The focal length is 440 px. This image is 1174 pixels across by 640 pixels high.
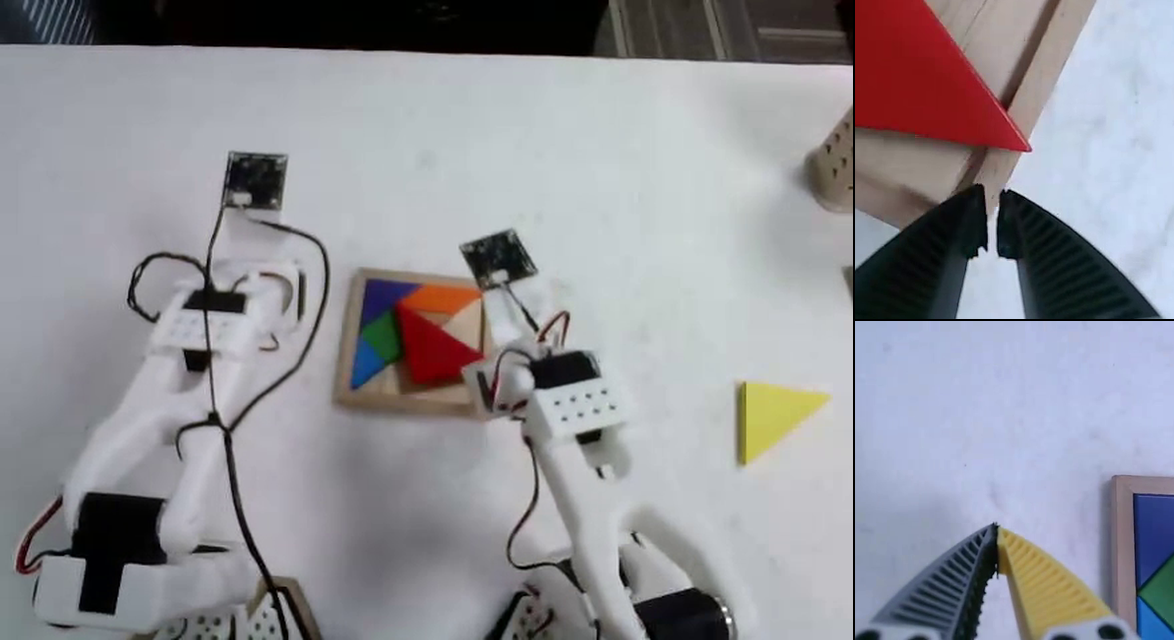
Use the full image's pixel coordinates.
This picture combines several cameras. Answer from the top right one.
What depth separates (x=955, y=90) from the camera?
134 mm

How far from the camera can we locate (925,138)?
14.7 cm

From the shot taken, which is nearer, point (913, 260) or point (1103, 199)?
point (913, 260)

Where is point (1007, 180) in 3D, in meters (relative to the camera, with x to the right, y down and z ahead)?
(-0.002, 0.007, 0.148)

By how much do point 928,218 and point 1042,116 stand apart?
0.05 meters

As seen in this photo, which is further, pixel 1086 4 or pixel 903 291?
pixel 1086 4

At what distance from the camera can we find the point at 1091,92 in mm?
146

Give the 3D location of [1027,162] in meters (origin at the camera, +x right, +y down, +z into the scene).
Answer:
(0.004, 0.001, 0.148)

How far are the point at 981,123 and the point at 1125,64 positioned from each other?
5.1 cm

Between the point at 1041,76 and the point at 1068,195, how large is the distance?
0.134 feet

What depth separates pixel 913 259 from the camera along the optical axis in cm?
10.4

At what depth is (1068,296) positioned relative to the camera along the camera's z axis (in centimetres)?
9.3

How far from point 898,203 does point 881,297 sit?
0.06 meters

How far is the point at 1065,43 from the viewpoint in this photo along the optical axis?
143 millimetres

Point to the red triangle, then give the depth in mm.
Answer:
(883, 64), 133 mm

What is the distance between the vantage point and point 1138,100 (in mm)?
146
